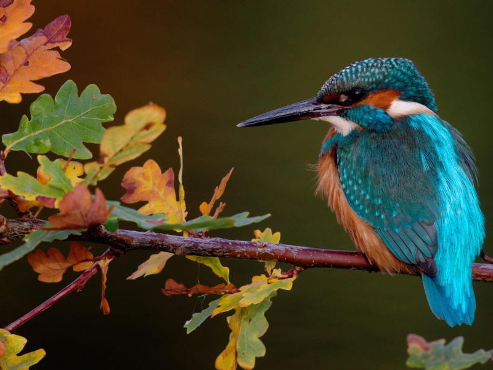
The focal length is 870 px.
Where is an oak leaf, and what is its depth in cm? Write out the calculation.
Location: (63, 123)
Edge pixels: (5, 144), (113, 103)
Size in pixels = sqrt((113 - 5)^2 + (144 - 103)^2) = 116 px
Actual size ≈ 3.8 cm
Distance = focal length * actual size / size in pixels = 870 * 3.8 / 116 = 28.5 cm
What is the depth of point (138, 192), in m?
0.295
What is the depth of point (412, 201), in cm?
36.8
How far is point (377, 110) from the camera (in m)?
0.391
